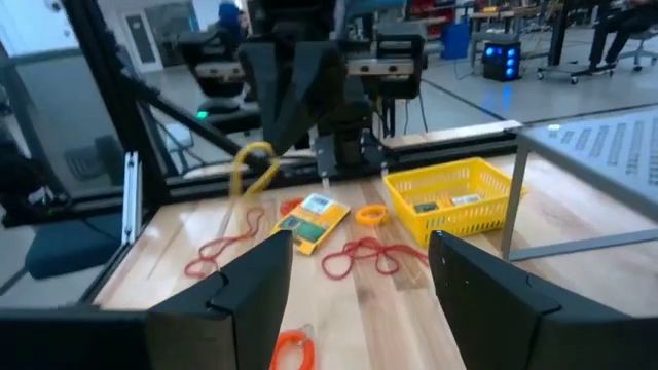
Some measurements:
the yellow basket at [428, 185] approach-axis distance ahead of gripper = 14.7 in.
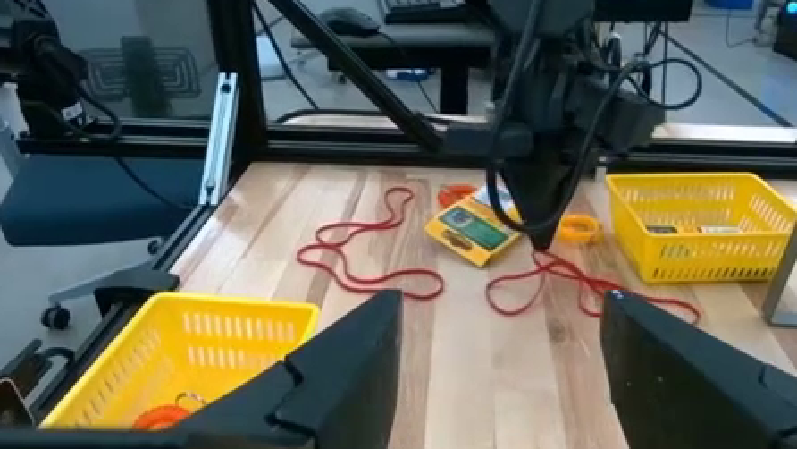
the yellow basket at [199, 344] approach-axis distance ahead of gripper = 9.2 in.
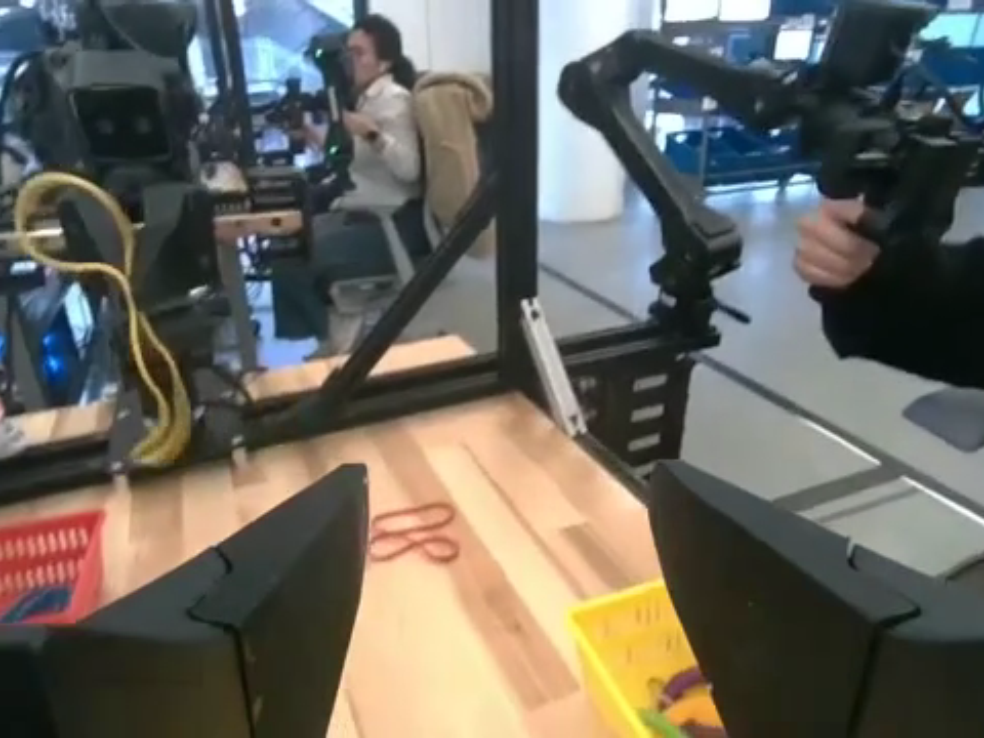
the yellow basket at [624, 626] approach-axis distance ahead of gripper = 8.8 in.
